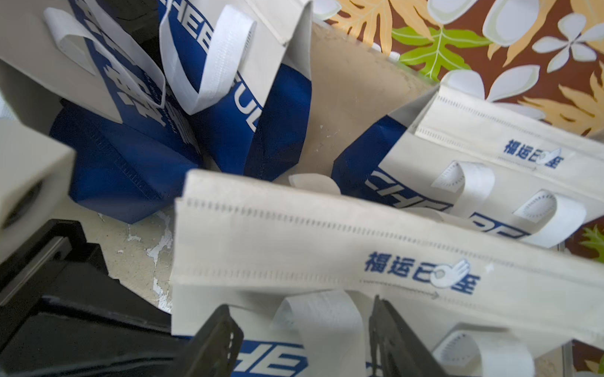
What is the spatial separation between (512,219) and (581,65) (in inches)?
17.73

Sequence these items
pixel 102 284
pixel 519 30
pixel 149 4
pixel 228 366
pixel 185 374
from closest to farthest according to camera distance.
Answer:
pixel 185 374 → pixel 228 366 → pixel 102 284 → pixel 149 4 → pixel 519 30

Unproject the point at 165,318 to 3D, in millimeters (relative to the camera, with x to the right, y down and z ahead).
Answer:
(-67, 59, 126)

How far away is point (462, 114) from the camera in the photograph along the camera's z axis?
16.8cm

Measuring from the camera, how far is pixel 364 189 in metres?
0.26

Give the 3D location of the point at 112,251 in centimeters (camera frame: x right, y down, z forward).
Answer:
(-24.1, 7.3, 32.3)

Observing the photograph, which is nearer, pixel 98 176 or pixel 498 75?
pixel 98 176

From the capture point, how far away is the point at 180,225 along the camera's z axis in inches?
3.22

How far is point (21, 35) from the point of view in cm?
12.8

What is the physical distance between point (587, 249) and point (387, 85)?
490 millimetres

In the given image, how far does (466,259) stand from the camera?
0.10m

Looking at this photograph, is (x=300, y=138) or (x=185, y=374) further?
(x=300, y=138)

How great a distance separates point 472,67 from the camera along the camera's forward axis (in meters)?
0.53

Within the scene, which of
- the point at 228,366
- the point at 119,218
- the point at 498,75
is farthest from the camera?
the point at 498,75

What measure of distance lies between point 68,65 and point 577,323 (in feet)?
1.03

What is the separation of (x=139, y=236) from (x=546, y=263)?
0.39 meters

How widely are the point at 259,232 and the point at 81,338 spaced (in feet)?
0.29

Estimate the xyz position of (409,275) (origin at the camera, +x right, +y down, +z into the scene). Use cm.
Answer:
(4.3, 3.2, 10.2)

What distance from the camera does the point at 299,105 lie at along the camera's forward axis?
26.4 centimetres

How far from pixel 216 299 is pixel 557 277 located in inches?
5.67

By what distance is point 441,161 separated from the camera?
197 millimetres

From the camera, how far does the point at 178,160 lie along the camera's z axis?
0.27 meters

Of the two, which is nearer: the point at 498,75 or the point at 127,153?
the point at 127,153
